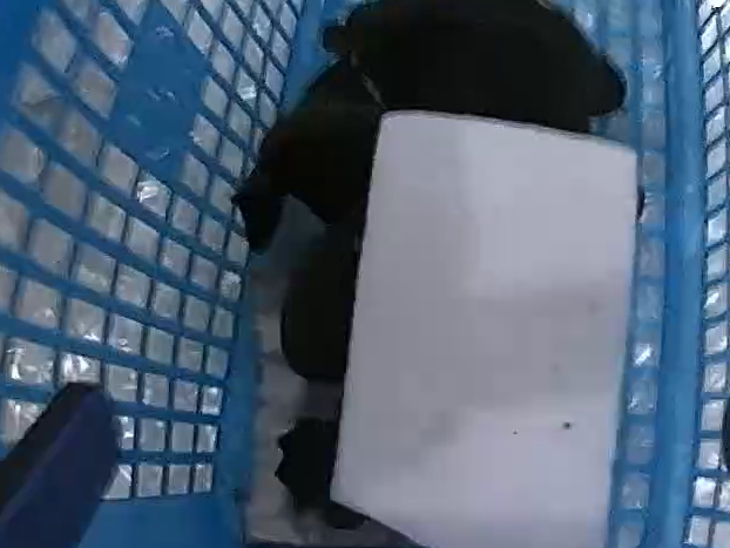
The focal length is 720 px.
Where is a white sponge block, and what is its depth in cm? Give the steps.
Position in the image: (487, 350)
Endpoints: (352, 331), (622, 364)
Span in pixels = sqrt((622 - 352)^2 + (364 - 331)^2) = 272 px
True span: about 5.5 cm
Distance = focal length * true span / span in pixels = 720 * 5.5 / 272 = 14.6 cm
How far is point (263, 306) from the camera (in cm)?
20.2
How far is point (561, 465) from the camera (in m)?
0.135
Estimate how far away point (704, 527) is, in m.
0.172
